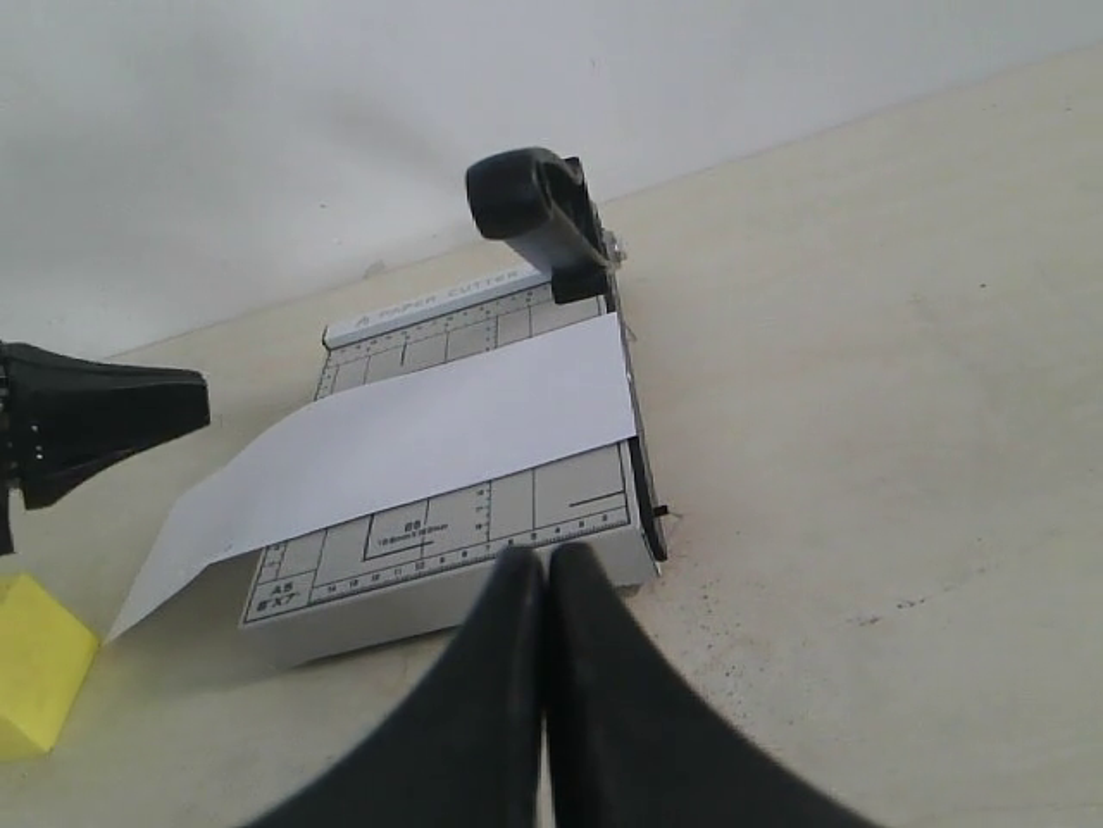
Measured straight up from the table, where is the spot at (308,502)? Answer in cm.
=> Approximately 3.8 centimetres
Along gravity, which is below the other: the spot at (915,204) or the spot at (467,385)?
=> The spot at (915,204)
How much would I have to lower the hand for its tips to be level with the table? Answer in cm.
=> Approximately 18.8 centimetres
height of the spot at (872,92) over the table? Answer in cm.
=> Approximately 1.7 centimetres
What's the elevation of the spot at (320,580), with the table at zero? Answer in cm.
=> Approximately 3.7 centimetres
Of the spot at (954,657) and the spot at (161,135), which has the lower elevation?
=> The spot at (954,657)
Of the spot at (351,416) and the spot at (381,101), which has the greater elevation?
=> The spot at (381,101)
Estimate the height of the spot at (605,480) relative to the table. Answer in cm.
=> Approximately 3.8 centimetres
